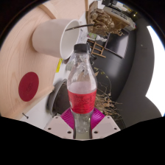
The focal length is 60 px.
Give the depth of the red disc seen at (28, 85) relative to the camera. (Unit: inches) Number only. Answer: 5.0
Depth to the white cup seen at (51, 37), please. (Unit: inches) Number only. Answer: 2.6
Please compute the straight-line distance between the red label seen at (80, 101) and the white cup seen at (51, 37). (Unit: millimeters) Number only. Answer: 107
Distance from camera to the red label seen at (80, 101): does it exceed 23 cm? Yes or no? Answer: no
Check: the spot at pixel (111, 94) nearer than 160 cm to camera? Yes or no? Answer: no
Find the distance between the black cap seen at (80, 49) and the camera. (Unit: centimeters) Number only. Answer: 8.4
